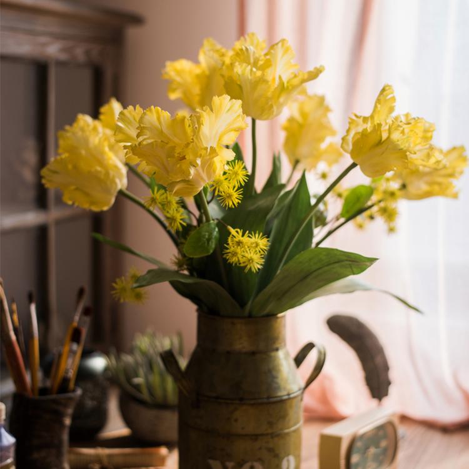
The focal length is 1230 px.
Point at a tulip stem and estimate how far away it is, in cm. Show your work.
Position in the image: (313, 211)
Opposite edges: (276, 272), (352, 162)
Size in pixels = sqrt((352 - 276)**2 + (272 - 162)**2) = 134 px
True size ~ 13.0 cm
Depth = focal length * true size / size in pixels = 1230 * 13.0 / 134 = 119.3 cm
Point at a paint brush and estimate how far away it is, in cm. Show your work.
Position in the image: (67, 341)
Opposite edges: (53, 393), (83, 286)
Size in pixels = sqrt((83 - 53)**2 + (393 - 286)**2) = 111 px
True size ~ 12.5 cm
Depth = focal length * true size / size in pixels = 1230 * 12.5 / 111 = 138.5 cm
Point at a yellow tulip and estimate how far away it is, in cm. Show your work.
Position in the image: (189, 144)
Opposite edges: (139, 168), (245, 117)
Size in pixels = sqrt((245 - 139)**2 + (168 - 117)**2) = 118 px
True size ~ 10.6 cm
Depth = focal length * true size / size in pixels = 1230 * 10.6 / 118 = 110.5 cm
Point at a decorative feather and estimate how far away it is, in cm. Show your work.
Position in the image: (364, 351)
Opposite edges: (342, 314), (388, 392)
Size in pixels = sqrt((388 - 342)**2 + (392 - 314)**2) = 91 px
True size ~ 10.6 cm
Depth = focal length * true size / size in pixels = 1230 * 10.6 / 91 = 143.3 cm
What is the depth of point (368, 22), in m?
1.732
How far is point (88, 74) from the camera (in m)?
1.870
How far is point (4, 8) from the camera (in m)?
1.638
